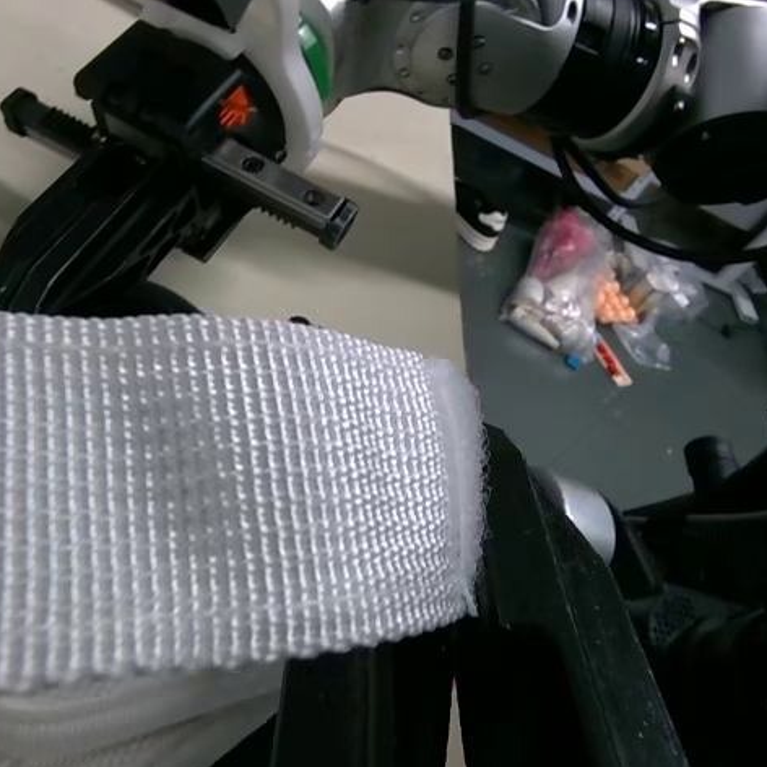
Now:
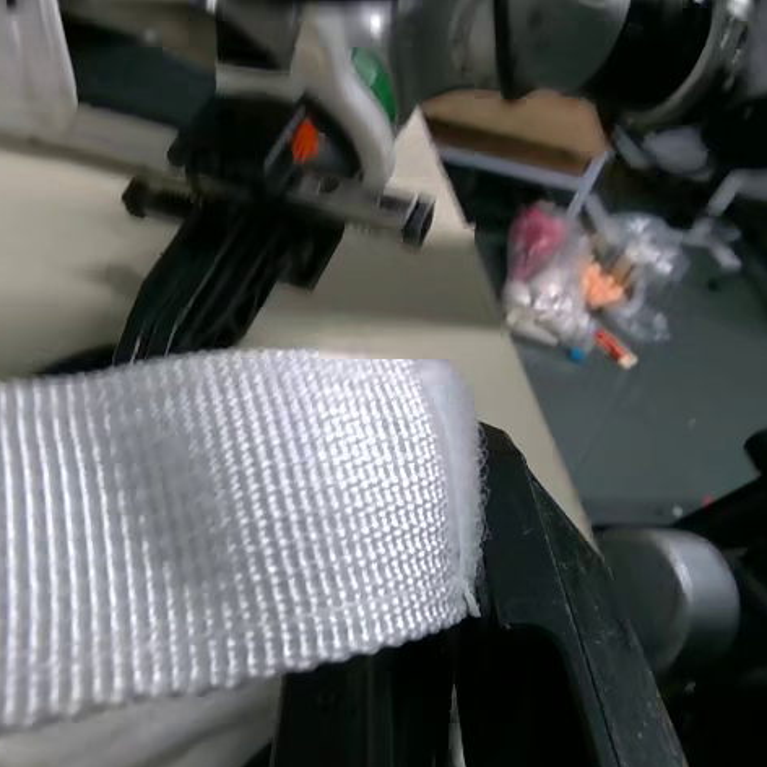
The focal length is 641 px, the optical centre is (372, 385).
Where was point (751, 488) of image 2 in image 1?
[685, 494]
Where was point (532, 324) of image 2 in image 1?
[537, 322]
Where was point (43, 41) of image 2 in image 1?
out of view
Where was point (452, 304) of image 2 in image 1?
[416, 210]
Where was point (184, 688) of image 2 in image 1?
moved
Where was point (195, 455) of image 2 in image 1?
moved
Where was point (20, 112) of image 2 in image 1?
out of view
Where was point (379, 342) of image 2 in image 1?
hidden
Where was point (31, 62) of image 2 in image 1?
out of view
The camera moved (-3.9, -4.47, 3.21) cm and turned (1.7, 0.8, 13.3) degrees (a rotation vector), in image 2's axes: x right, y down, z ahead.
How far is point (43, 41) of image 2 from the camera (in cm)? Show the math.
Match in image 1: out of view, so can't triangulate
Depth ≈ 26.2 cm
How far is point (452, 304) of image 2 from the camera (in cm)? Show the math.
Match in image 1: (416, 210)
Lens distortion: small
Without the rotation = (416, 210) rotated by (-1.7, -0.8, -13.3) degrees = (368, 226)
Shift in x = 368 − 452 = -84 px
Pixels from centre = 368 − 372 = -4 px
Depth = (focal length × move right − pixels from centre × move ahead) / shift = (641 × (-3.9) − (-4) × 3.21) / (-84) = (-2499.9 − (-12.84)) / (-84) = -2487.06 / (-84) = 29.6 cm
